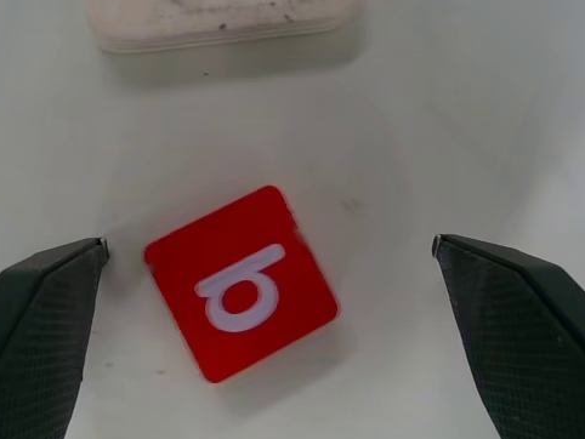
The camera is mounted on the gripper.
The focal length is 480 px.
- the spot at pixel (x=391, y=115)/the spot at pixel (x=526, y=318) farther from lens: The spot at pixel (x=391, y=115)
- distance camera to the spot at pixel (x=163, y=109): 10.2cm
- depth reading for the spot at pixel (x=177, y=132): 10.3cm
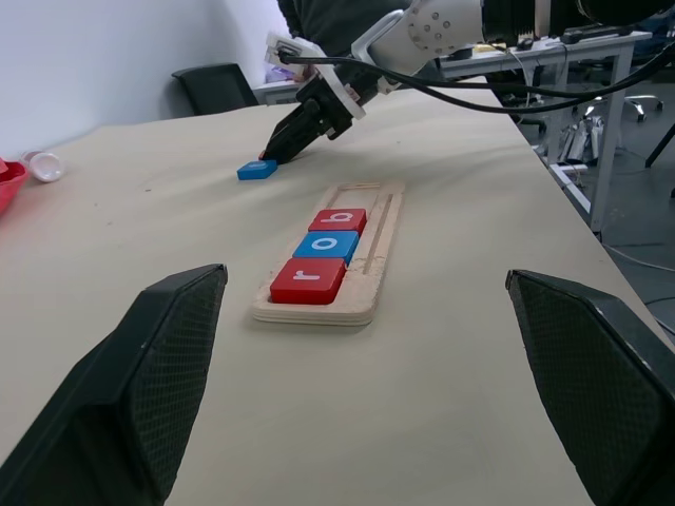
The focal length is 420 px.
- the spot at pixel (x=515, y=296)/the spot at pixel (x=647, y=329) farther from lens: The spot at pixel (x=515, y=296)
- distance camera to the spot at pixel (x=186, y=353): 7.4cm
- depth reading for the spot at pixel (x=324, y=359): 16.4cm
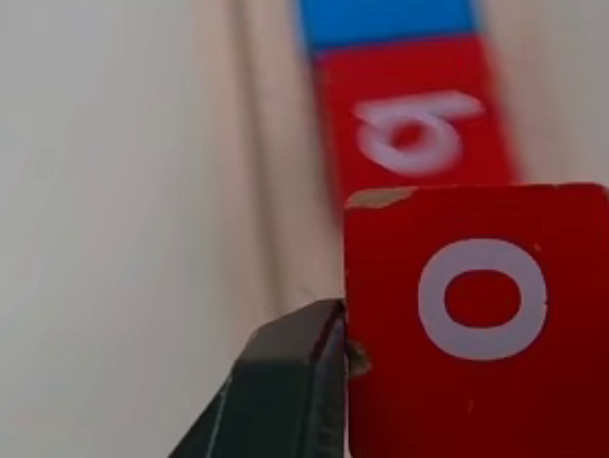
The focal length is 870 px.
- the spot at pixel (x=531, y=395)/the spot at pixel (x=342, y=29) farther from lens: The spot at pixel (x=342, y=29)
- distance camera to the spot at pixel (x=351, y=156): 13.8cm
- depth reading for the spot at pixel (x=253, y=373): 7.6cm
